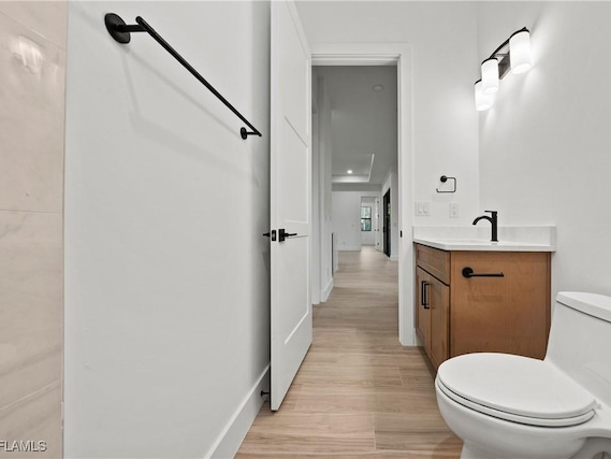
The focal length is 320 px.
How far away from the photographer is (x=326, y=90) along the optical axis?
157 inches

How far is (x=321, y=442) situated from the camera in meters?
1.33

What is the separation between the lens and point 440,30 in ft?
7.61

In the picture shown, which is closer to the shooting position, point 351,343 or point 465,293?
point 465,293

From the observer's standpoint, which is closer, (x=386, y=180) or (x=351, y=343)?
(x=351, y=343)

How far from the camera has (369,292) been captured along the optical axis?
4.27m

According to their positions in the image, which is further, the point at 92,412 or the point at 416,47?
the point at 416,47

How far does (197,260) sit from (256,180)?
683 mm

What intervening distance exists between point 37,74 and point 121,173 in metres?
0.24

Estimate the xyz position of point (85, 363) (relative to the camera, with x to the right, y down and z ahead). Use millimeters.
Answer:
(-399, 244, 597)

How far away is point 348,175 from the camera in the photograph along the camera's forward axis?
10506 millimetres

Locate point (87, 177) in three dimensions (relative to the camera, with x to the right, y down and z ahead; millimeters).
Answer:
(-397, -94, 600)

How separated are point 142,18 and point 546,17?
1802 mm

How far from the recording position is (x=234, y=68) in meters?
1.32

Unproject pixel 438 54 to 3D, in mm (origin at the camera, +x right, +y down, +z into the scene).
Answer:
(977, -1280, 2317)

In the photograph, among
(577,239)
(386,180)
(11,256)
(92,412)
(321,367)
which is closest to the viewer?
(11,256)

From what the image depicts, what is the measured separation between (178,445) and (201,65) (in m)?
1.13

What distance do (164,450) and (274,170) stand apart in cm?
109

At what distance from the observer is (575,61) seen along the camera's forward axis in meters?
1.31

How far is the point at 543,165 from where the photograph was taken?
153 centimetres

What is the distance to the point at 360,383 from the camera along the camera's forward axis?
1810mm

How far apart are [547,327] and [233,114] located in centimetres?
169

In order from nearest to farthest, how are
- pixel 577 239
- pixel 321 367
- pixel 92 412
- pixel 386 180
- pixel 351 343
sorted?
pixel 92 412
pixel 577 239
pixel 321 367
pixel 351 343
pixel 386 180
